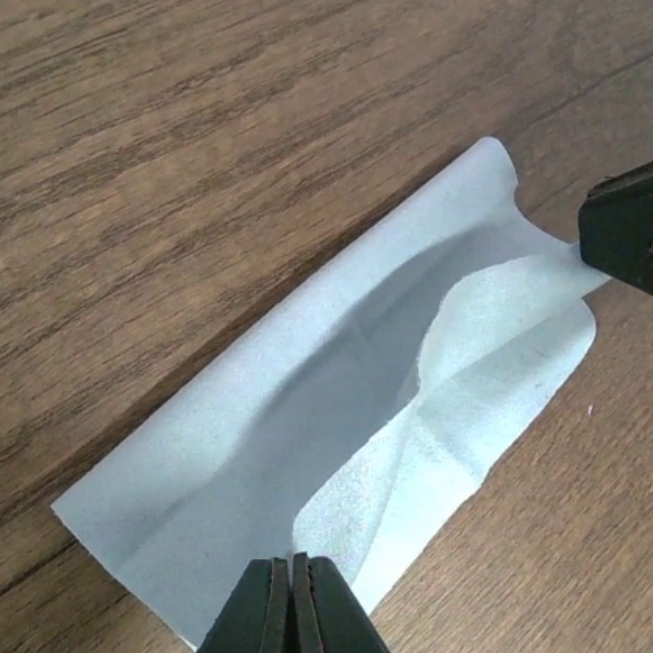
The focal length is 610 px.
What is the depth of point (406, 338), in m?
0.146
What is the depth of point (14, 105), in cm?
12.2
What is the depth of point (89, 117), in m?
0.127
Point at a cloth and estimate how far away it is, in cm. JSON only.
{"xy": [297, 413], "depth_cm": 13.6}
